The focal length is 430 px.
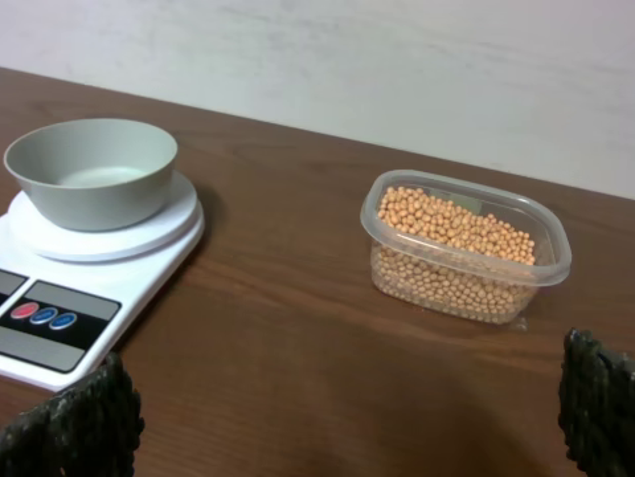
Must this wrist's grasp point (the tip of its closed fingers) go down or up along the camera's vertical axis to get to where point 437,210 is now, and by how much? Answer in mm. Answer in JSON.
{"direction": "up", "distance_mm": 59}

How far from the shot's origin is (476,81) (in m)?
0.54

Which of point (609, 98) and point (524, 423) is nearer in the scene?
point (524, 423)

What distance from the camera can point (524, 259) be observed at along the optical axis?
0.35m

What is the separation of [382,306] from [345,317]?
0.115ft

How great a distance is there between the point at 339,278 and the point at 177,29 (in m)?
0.45

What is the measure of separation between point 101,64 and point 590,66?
67.7 centimetres

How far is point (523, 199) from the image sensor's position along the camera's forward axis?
1.226 feet

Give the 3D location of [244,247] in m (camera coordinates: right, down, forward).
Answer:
(-0.067, 0.008, 0.396)

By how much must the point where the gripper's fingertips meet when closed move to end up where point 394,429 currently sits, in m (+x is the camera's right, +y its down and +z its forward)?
(0.045, 0.085, 0.171)

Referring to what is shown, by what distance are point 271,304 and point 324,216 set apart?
0.458 feet

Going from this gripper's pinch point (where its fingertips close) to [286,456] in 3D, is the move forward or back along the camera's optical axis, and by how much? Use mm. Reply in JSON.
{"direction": "forward", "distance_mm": 152}

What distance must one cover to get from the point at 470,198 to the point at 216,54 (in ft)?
1.37

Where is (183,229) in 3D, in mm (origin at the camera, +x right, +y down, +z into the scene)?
(-110, -7, 358)

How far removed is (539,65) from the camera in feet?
1.68

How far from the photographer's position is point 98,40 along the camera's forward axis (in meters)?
0.64

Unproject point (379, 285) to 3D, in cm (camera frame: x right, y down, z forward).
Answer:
(5.2, 4.0, 36.2)

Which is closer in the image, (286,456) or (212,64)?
(286,456)

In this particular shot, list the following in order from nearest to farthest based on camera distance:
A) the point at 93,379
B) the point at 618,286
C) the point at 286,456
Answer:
the point at 93,379 → the point at 286,456 → the point at 618,286

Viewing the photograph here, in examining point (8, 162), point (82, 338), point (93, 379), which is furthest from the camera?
point (8, 162)

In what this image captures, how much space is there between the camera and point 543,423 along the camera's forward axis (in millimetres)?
279

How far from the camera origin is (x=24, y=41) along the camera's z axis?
0.67 meters

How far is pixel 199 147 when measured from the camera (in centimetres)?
54.7

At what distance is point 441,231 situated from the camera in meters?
0.34

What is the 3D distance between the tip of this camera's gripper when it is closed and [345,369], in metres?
0.21

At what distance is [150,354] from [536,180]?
0.53m

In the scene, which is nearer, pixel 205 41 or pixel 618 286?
pixel 618 286
